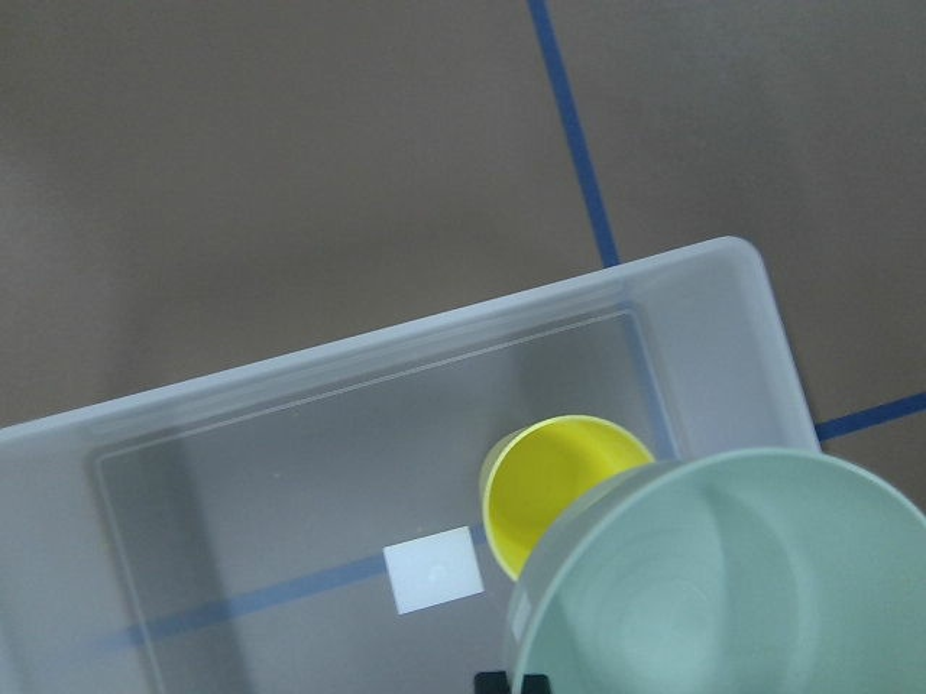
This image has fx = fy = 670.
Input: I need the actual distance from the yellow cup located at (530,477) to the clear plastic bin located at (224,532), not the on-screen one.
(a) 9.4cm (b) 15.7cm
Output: b
